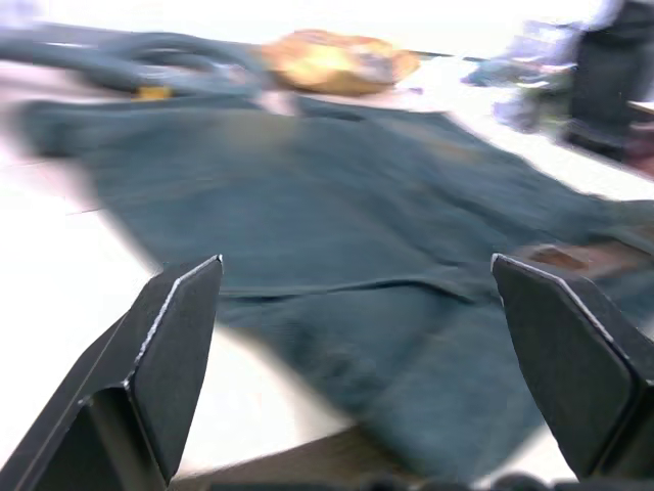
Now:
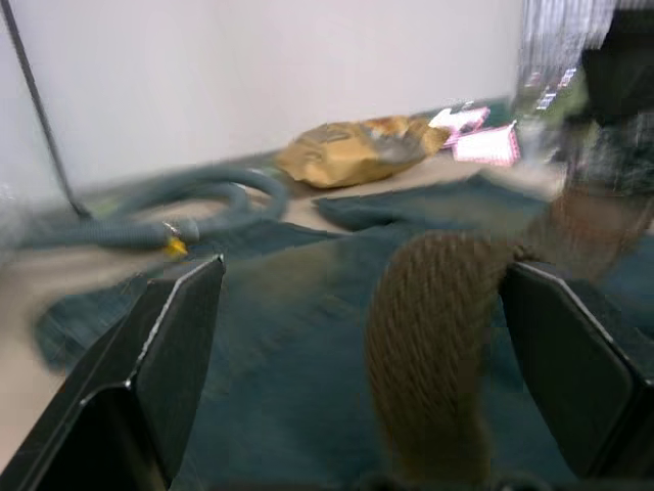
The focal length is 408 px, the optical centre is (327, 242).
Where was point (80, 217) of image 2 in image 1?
[48, 51]
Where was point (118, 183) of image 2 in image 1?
[93, 28]
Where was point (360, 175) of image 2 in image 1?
[332, 84]
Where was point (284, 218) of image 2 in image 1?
[257, 101]
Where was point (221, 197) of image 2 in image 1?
[199, 68]
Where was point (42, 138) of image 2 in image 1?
out of view
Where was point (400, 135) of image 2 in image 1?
[379, 58]
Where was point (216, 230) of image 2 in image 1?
[194, 89]
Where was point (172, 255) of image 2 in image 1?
[149, 100]
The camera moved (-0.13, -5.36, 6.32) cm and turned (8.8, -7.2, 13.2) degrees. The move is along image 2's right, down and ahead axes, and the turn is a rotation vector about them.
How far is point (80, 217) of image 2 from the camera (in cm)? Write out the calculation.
In image 1: (48, 51)
Lens distortion: small
Corrected for the turn = (48, 51) rotated by (-8.8, 7.2, -13.2) degrees = (103, 187)
Parallax in y = 187 - 217 = -30 px
Pixels from centre = 187 - 242 = -55 px
Depth = (focal length * move down - pixels from centre * move ahead) / parallax = (408 * (-5.36) - (-55) * 6.32) / (-30) = (-2186.88 - (-347.6)) / (-30) = -1839.28 / (-30) = 61.3 cm
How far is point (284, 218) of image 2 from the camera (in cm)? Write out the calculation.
In image 1: (257, 101)
Lens distortion: small
Corrected for the turn = (257, 101) rotated by (-8.8, 7.2, -13.2) degrees = (289, 182)
Parallax in y = 182 - 218 = -36 px
Pixels from centre = 182 - 242 = -60 px
Depth = (focal length * move down - pixels from centre * move ahead) / parallax = (408 * (-5.36) - (-60) * 6.32) / (-36) = (-2186.88 - (-379.2)) / (-36) = -1807.68 / (-36) = 50.2 cm
